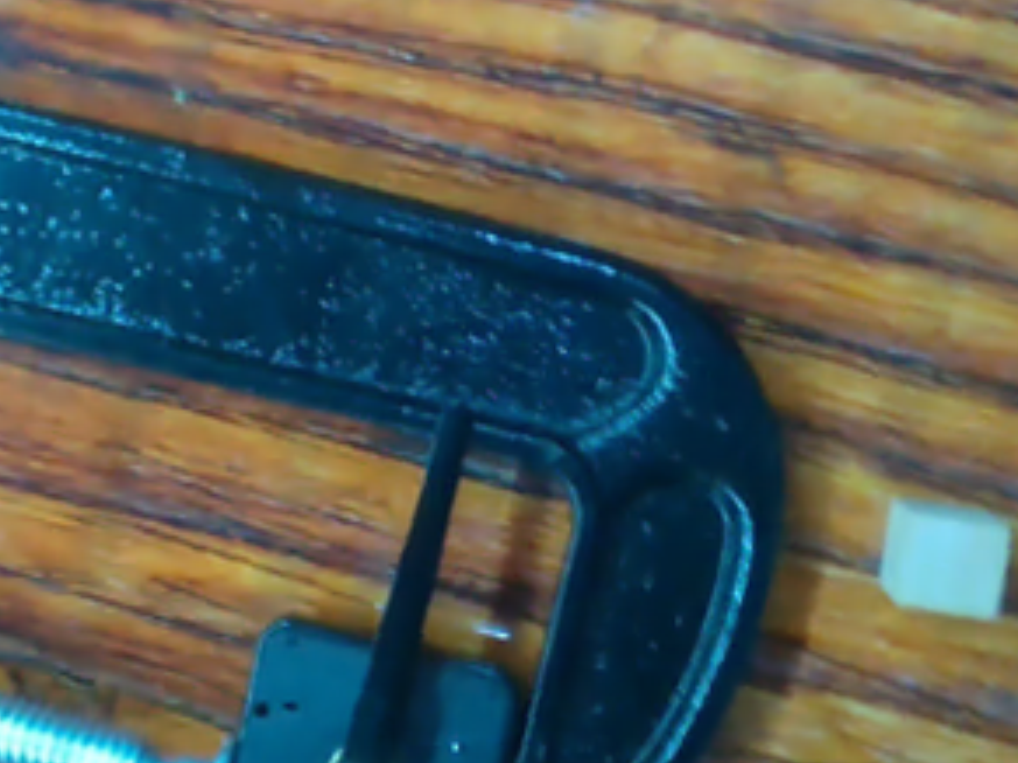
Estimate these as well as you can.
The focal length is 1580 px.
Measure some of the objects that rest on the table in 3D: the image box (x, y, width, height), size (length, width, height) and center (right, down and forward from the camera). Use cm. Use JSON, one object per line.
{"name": "white cube", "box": [878, 500, 133, 120], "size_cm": [2.1, 2.0, 2.0], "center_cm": [8.5, 3.4, 31.2]}

